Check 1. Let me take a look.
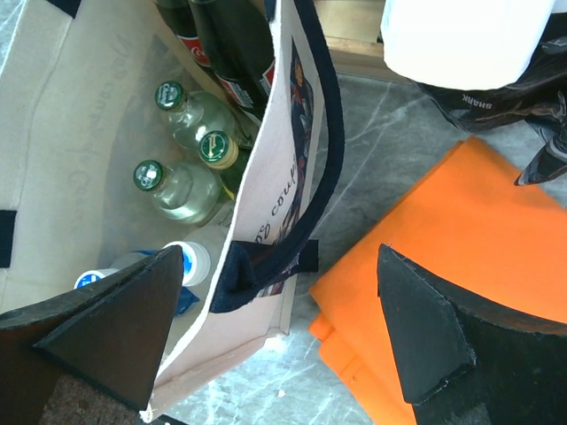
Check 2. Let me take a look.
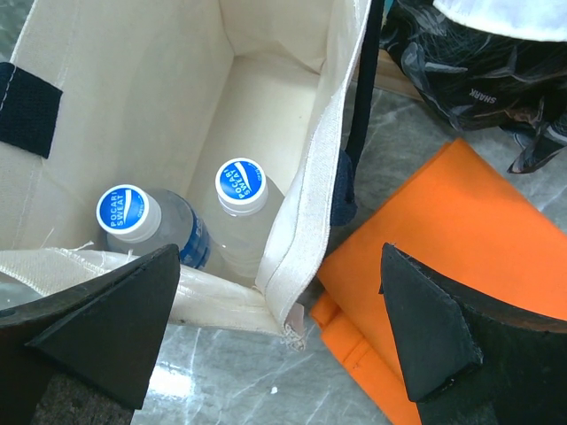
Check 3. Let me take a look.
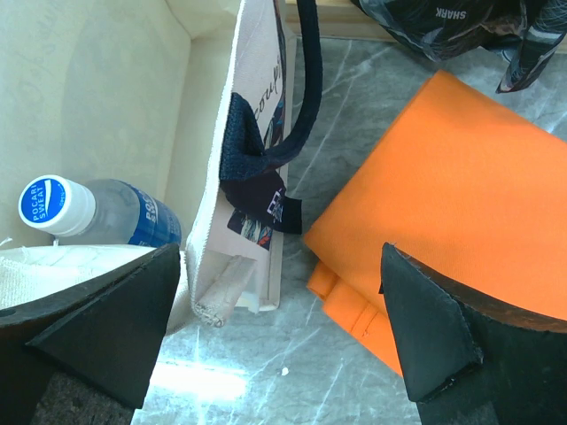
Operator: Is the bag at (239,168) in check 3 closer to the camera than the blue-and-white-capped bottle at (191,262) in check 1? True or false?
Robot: true
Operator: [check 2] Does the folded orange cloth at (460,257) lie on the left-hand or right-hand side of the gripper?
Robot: right
